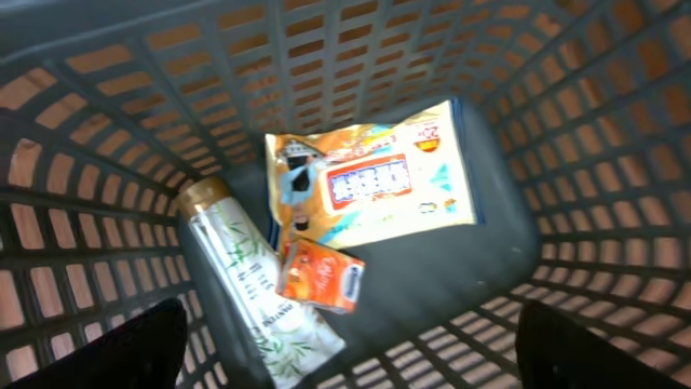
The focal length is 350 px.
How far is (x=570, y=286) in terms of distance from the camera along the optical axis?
320 millimetres

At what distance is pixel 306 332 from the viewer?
0.338 metres

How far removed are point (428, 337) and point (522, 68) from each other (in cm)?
27.3

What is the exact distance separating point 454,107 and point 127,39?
31.3cm

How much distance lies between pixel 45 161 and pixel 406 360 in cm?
30.2

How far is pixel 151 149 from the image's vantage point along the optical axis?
26.5cm

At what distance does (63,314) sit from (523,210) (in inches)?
16.09

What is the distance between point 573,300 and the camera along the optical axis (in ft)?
0.972

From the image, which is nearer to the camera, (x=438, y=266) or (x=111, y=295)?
(x=111, y=295)

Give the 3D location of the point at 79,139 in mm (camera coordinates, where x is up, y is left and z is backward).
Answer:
(33, 160, -208)

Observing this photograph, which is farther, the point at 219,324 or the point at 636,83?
the point at 219,324

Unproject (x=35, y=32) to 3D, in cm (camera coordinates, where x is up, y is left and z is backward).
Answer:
(7.0, 13.4, -15.0)

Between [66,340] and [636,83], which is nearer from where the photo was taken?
[66,340]

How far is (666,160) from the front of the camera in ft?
0.814

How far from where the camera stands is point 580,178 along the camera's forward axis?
31.8cm

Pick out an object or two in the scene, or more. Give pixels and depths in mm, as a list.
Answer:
- small orange carton (322, 275): 327 mm
- gold-capped bottle (254, 292): 323 mm
- orange-and-white snack pouch (371, 177): 353 mm

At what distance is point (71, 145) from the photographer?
0.674ft

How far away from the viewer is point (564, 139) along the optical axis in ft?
1.050
